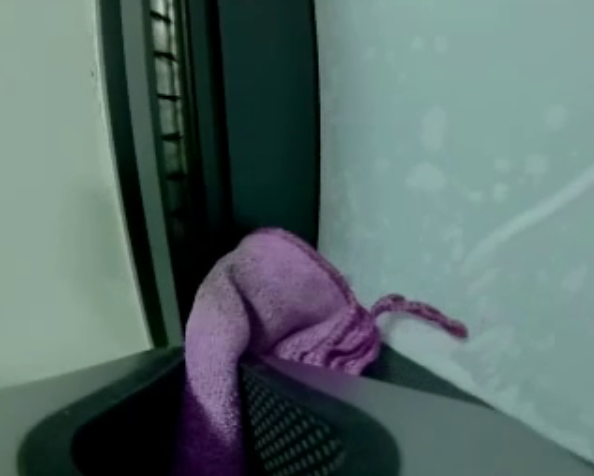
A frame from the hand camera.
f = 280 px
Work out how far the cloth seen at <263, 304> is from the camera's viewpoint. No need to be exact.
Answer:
0.11 meters
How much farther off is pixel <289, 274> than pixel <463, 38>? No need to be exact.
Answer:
0.04 meters
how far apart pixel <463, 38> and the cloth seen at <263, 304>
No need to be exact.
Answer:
0.12 meters
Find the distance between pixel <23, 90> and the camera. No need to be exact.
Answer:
0.12 meters
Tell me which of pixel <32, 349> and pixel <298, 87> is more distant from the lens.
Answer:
pixel <32, 349>
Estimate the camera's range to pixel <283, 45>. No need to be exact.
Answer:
0.11 meters
